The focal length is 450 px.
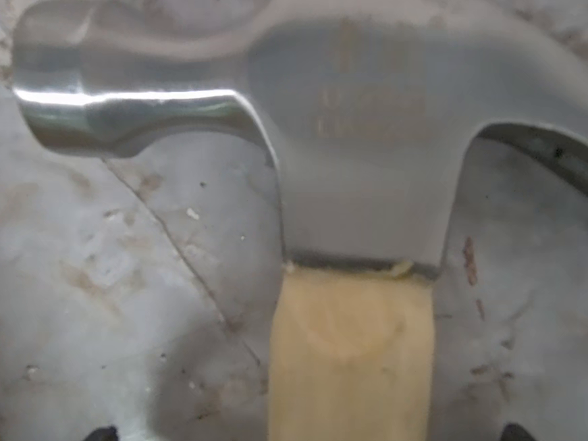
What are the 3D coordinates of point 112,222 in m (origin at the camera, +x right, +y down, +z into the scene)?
(-0.042, 0.000, 0.108)

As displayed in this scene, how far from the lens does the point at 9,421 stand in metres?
0.11

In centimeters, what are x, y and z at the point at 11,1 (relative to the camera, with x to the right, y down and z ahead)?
(-6.8, -4.9, 10.8)

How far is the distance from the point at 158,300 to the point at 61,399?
3.2 cm

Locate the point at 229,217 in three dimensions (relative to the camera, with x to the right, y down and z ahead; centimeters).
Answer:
(-1.5, -0.1, 10.5)

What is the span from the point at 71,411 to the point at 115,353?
17 mm

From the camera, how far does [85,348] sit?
110 mm

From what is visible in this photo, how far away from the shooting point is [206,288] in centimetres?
10.6

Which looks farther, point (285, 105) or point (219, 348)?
point (219, 348)

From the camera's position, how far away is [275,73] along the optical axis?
0.07 m

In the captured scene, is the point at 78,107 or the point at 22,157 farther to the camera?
the point at 22,157

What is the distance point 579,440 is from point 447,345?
3.3 cm

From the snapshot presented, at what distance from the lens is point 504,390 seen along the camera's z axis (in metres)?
0.10

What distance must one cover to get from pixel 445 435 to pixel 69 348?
0.09 meters

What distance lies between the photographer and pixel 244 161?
0.339 ft

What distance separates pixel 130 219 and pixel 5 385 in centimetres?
4.8

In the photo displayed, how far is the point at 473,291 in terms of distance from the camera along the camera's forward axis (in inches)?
3.87

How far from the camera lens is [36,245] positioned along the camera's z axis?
0.362 ft

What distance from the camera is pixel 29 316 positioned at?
11.1 cm
